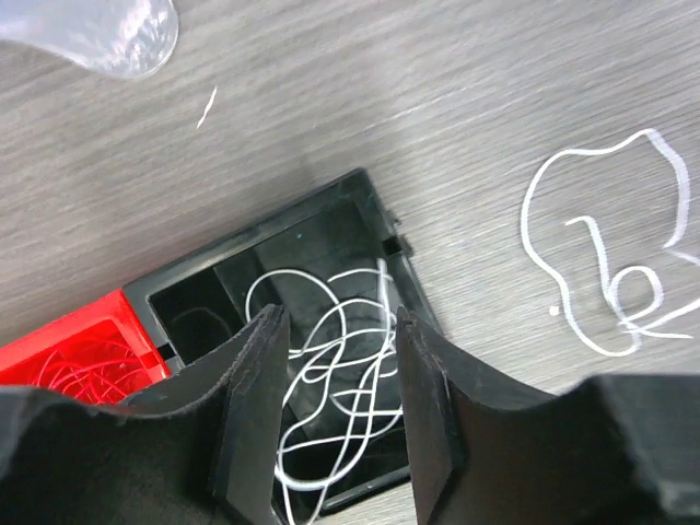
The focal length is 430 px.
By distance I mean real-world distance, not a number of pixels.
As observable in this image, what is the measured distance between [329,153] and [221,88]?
7.2cm

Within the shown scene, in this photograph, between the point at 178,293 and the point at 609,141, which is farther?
the point at 609,141

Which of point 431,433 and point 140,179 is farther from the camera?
point 140,179

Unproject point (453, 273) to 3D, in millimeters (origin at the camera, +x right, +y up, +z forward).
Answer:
(62, -6, 260)

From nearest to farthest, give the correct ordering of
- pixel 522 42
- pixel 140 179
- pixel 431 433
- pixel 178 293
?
pixel 431 433 → pixel 178 293 → pixel 522 42 → pixel 140 179

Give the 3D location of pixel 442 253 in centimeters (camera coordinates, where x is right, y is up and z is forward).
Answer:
(5.5, 0.7, 25.8)

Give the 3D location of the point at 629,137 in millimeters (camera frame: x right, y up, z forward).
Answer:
(157, 72, 239)

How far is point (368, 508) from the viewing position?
29.5 centimetres

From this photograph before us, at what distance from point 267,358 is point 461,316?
0.607 feet

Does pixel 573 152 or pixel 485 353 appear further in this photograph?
pixel 485 353

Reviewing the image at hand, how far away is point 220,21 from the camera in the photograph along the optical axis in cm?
23.6

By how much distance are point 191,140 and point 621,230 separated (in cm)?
25.8

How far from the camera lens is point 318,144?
24.8cm

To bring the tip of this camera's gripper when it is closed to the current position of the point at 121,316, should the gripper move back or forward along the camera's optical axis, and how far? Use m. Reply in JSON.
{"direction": "forward", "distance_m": 0.041}

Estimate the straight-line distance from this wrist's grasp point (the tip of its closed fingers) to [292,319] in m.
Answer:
0.121

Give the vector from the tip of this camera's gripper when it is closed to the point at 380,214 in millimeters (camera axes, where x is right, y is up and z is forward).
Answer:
(16, 39, 34)

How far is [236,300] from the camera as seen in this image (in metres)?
0.263

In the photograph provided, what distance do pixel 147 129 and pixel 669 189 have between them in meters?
0.306

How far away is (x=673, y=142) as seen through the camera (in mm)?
240

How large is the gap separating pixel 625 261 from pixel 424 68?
0.164 metres

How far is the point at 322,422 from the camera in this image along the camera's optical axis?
26.9cm

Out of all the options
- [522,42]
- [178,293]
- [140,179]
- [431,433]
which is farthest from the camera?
[140,179]

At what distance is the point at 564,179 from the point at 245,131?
187mm

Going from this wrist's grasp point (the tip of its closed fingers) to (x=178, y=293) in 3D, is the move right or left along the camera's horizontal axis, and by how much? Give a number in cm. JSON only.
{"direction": "left", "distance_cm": 7.8}

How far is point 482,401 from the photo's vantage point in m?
0.067

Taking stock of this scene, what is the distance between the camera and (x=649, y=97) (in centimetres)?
23.6

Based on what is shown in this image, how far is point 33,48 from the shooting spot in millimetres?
243
